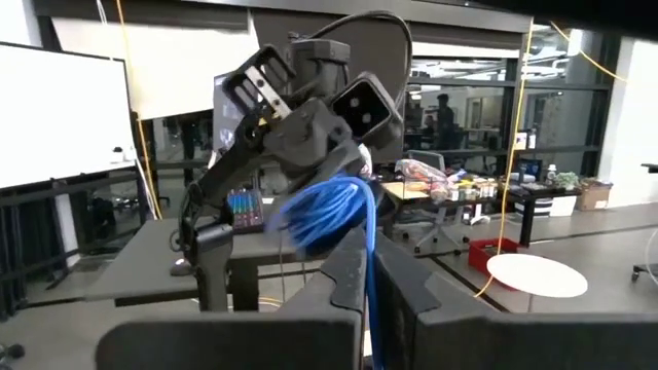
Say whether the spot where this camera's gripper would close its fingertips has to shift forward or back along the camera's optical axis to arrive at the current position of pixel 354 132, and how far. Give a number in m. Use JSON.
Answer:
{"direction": "forward", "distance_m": 0.200}

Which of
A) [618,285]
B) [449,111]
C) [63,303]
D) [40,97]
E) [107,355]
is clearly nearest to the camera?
[107,355]

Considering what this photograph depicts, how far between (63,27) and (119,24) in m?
0.391

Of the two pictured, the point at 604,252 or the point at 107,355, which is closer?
the point at 107,355

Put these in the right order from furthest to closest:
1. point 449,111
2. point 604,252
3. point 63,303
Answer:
point 449,111 → point 604,252 → point 63,303

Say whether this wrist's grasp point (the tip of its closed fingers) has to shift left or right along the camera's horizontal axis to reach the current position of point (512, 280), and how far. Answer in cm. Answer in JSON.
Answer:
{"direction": "right", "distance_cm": 77.1}

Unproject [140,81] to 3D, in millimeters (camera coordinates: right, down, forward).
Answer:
(-1653, -885, 2789)

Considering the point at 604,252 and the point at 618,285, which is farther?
the point at 604,252

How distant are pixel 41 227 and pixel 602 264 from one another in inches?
180.47

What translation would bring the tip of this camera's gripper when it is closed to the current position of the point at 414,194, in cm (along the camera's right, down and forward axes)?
(52.5, 4.0, 213.5)

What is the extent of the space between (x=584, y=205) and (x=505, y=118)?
5.703 ft

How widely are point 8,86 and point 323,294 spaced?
282.1 cm

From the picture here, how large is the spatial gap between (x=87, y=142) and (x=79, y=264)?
1090mm

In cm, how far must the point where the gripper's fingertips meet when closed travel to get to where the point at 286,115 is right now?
18.9

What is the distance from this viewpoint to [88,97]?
2377mm

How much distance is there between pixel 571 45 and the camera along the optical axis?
4303mm

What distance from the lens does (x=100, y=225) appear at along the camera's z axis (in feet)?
9.643

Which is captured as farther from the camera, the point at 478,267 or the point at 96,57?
the point at 478,267

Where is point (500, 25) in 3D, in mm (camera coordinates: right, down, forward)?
(1797, -1758, 3594)

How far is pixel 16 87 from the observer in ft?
6.617

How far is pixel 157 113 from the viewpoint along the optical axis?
2.897 m

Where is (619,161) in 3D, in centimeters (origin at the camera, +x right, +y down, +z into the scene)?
(383.9, -32.8, 444.6)

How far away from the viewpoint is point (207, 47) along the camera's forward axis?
9.576 ft

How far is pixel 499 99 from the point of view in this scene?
157.74 inches

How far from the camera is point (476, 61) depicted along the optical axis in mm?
3818

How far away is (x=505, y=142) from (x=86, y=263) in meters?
4.559

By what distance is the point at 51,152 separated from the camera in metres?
2.222
